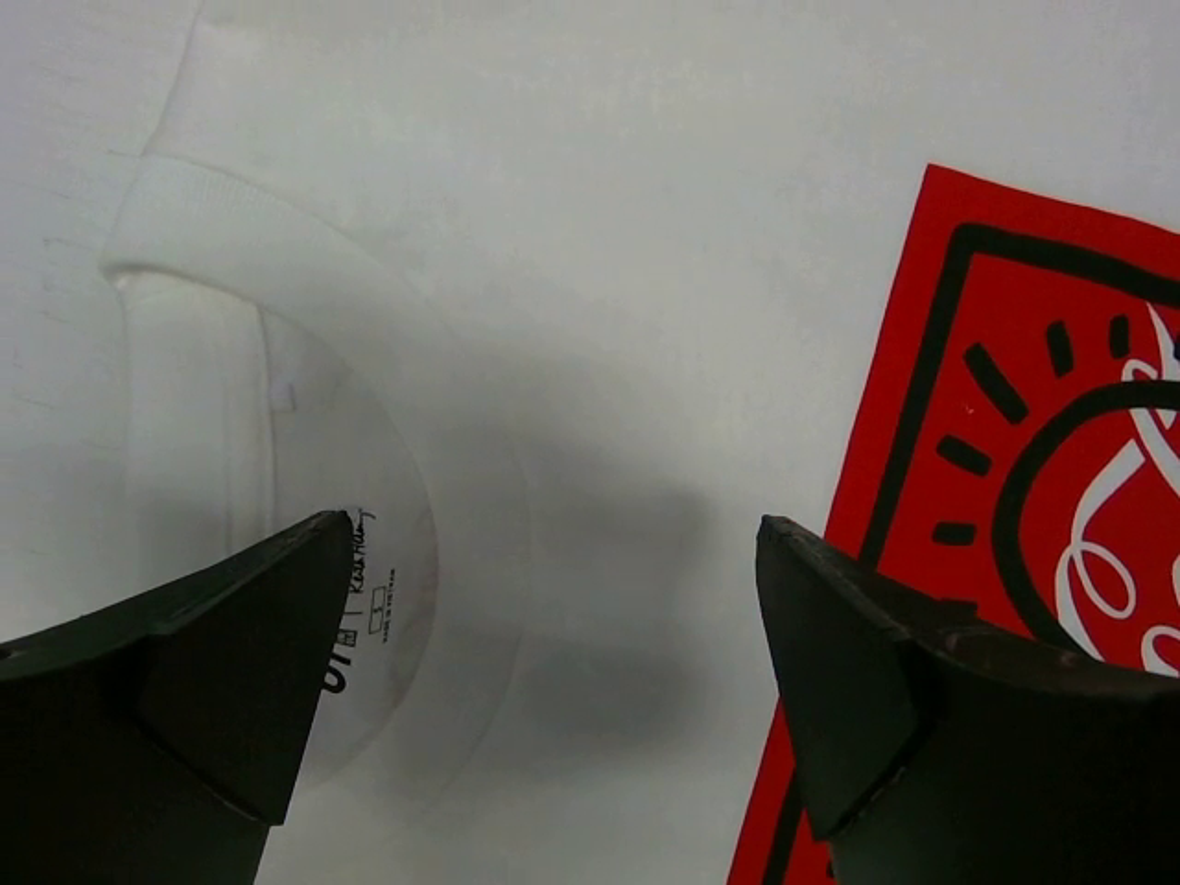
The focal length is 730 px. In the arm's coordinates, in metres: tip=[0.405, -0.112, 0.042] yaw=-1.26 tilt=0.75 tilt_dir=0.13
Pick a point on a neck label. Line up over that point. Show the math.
Neck label: pixel (364, 618)
Going straight down, the gripper lands at: (537, 503)
Offset right in the picture ≈ -0.042 m
Offset up in the picture ≈ -0.027 m
Picture right, in the arm's axes = (cos(yaw), sin(yaw)) = (cos(-1.26), sin(-1.26)) = (0.306, -0.952)
Picture up, in the arm's axes = (-sin(yaw), cos(yaw)) = (0.952, 0.306)
Move = offset right × picture right + offset up × picture up = -0.042 × (0.306, -0.952) + (-0.027) × (0.952, 0.306) = (-0.039, 0.032) m
Target = tip + move = (0.405, -0.112) + (-0.039, 0.032) = (0.366, -0.080) m
Length of the move = √((-0.039)² + 0.032²) = 0.050 m
Lined up already (within 0.02 m)? 0.050 ≥ 0.02, so no
